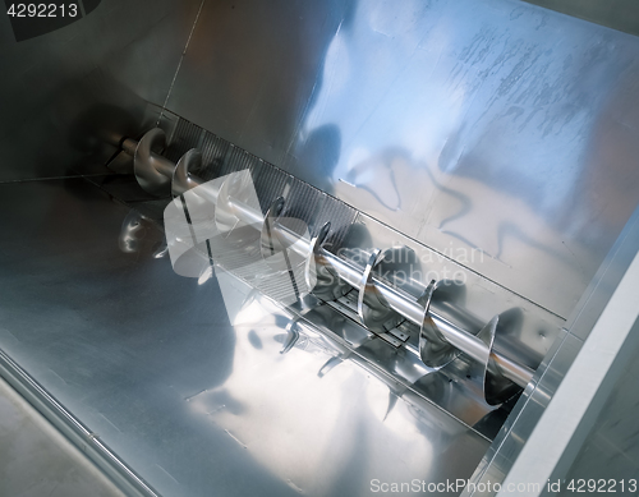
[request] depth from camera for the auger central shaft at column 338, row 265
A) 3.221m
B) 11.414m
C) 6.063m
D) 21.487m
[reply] A
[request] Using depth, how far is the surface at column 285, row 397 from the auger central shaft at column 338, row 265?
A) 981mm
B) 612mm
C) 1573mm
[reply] B
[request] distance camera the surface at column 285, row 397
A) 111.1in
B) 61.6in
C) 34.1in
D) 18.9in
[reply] A
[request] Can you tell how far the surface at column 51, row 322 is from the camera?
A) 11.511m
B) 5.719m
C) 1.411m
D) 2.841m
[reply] D
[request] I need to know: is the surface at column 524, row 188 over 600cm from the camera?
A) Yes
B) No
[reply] B
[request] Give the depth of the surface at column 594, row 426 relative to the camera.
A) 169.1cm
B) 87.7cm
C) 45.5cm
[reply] A
